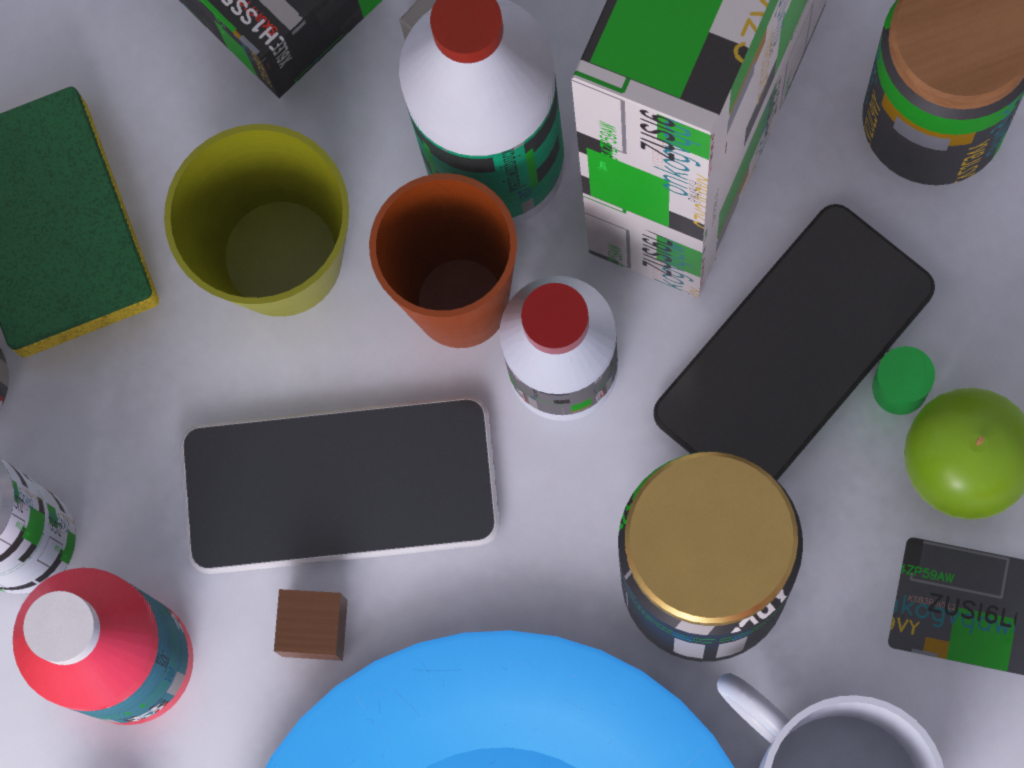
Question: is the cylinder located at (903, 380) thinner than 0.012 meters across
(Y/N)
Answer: N

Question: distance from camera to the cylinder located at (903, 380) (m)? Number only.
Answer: 1.23

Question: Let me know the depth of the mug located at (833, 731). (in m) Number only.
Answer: 1.23

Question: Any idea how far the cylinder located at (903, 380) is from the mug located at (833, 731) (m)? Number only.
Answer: 0.17

